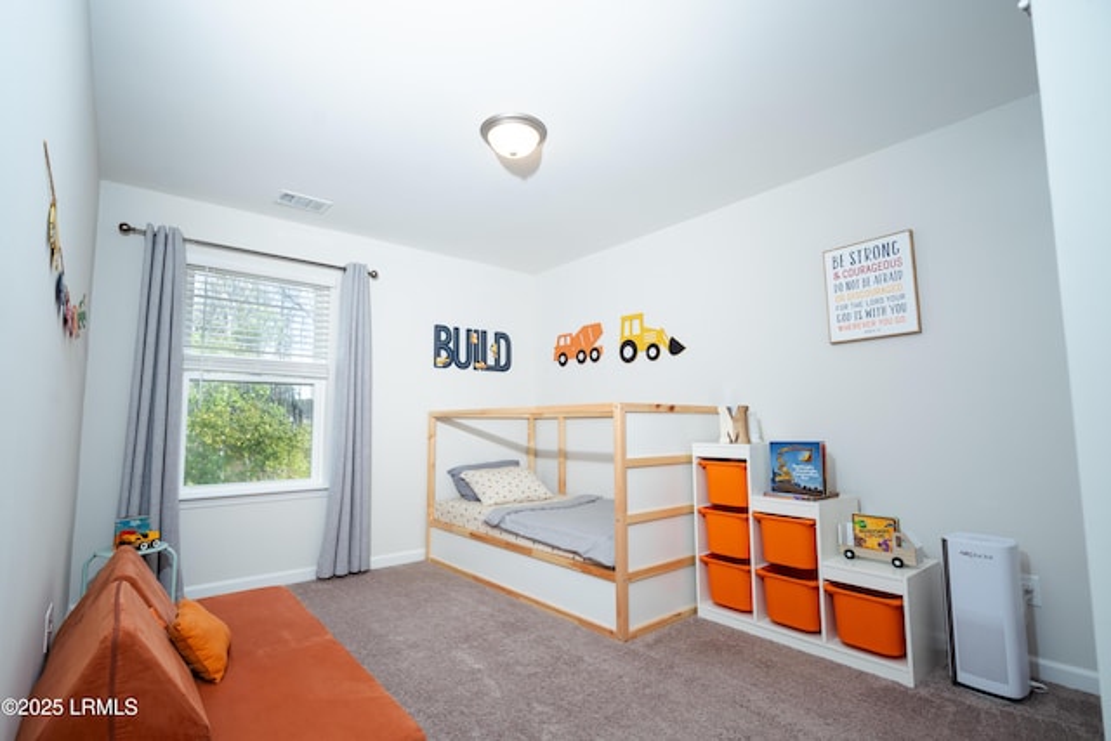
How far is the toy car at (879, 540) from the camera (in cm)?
235.7
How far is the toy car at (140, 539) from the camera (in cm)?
264.5
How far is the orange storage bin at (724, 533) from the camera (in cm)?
275.8
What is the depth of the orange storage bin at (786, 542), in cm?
250.0
